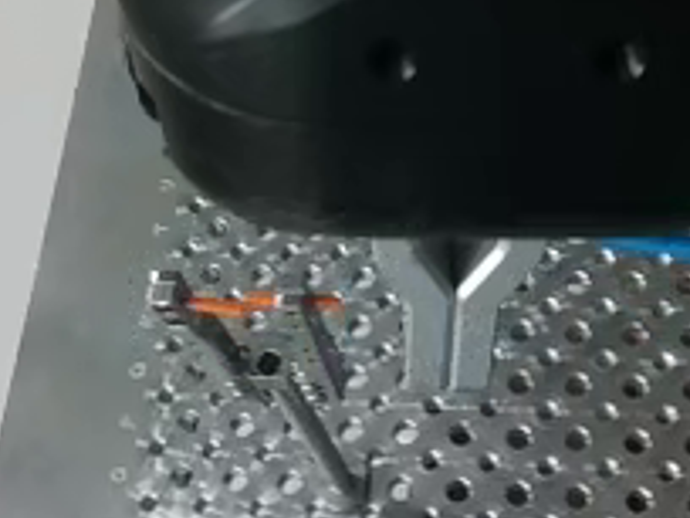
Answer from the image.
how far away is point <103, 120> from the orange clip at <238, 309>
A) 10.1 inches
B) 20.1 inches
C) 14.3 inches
A
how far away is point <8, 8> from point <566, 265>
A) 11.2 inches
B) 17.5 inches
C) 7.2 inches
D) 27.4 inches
A
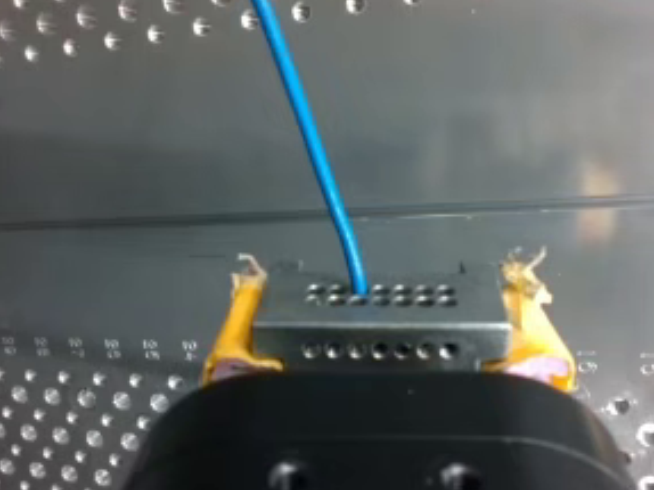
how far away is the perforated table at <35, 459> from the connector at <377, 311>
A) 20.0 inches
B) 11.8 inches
B
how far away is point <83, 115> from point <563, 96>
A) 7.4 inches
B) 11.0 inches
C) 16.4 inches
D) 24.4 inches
A
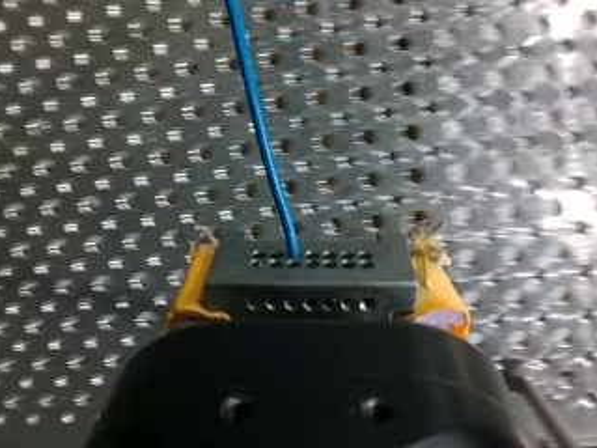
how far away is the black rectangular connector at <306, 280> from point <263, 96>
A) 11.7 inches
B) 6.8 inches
B
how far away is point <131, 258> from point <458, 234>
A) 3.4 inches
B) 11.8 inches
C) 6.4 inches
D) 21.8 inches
C
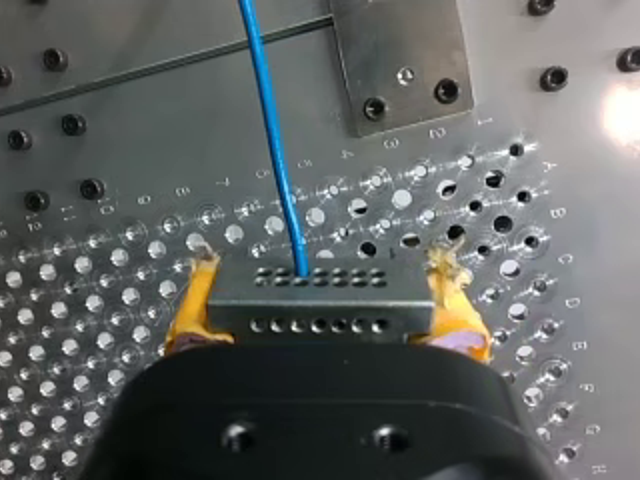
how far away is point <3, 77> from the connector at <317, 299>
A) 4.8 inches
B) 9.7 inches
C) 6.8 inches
B
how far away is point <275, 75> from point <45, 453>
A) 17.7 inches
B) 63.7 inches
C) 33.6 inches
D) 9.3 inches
D
